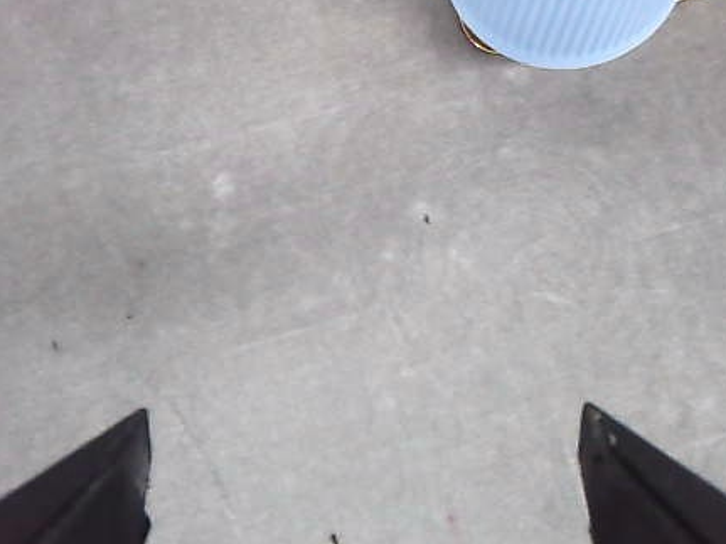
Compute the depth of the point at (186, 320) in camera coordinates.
29 centimeters
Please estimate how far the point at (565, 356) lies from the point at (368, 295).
8 centimeters
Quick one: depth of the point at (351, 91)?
30 centimeters
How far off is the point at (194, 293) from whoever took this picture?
29 centimeters
